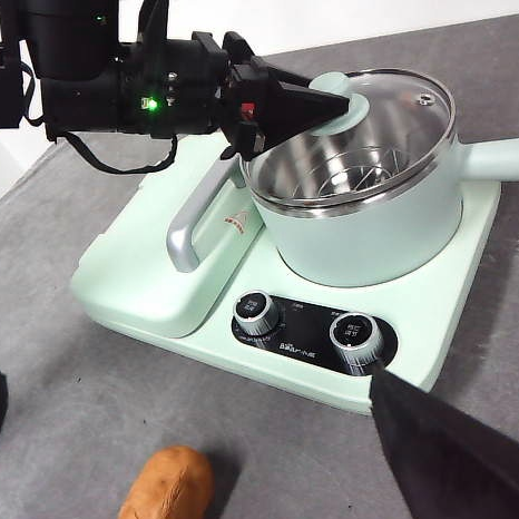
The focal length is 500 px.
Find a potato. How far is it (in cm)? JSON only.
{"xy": [166, 492], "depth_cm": 36.3}
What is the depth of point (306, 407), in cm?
41.2
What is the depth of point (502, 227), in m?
0.438
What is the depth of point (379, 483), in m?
0.350
